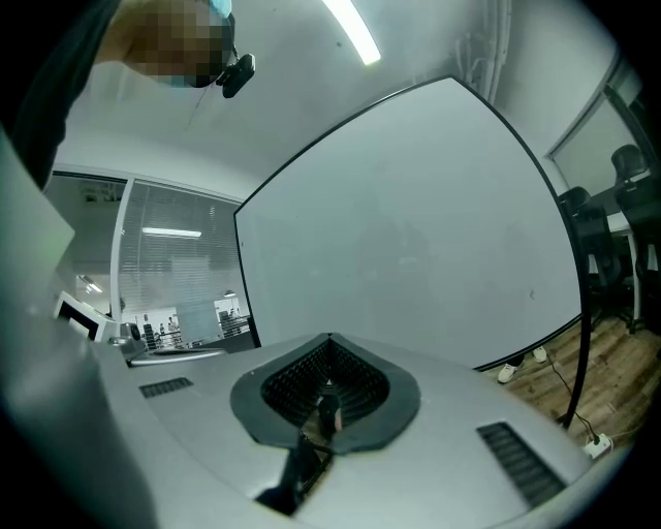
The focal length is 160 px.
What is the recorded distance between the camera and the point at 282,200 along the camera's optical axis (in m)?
0.548

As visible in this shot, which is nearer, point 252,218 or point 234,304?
point 252,218

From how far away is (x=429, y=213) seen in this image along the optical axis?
32.1 centimetres

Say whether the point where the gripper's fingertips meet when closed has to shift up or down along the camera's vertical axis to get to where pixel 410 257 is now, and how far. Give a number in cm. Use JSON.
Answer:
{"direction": "up", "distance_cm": 6.2}

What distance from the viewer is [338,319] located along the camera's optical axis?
16.47 inches

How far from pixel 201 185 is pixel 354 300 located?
167.8 centimetres

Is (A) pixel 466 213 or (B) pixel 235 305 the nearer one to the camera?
(A) pixel 466 213

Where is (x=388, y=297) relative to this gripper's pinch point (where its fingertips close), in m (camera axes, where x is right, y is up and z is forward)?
(0.146, -0.032, 0.252)

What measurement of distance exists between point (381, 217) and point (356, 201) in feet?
0.275

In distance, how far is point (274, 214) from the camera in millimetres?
567

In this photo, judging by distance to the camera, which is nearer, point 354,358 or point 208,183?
point 354,358

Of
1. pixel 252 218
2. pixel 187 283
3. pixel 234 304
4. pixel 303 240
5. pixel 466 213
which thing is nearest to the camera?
pixel 466 213

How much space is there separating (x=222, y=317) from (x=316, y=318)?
124.8 centimetres

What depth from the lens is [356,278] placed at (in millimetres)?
400

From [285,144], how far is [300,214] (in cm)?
96.1

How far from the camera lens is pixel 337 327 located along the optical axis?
0.419 m

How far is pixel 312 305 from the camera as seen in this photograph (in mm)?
464

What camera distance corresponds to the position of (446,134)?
29.1 cm

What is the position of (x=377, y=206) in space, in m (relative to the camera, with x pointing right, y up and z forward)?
(0.120, 0.144, 0.382)

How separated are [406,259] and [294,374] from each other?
34.1 centimetres

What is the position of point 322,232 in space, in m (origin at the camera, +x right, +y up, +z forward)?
(-0.024, 0.085, 0.456)

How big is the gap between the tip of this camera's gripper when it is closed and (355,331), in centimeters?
32.4

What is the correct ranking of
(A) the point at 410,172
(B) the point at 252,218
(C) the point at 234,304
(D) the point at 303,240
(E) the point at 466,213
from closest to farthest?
(E) the point at 466,213 < (A) the point at 410,172 < (D) the point at 303,240 < (B) the point at 252,218 < (C) the point at 234,304

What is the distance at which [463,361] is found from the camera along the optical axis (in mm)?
263

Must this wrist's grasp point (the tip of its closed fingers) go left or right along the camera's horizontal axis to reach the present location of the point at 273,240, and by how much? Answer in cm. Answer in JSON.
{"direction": "left", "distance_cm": 21.0}

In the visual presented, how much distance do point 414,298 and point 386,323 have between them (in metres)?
0.093

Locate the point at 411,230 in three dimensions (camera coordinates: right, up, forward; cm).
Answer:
(19.0, 7.3, 34.1)
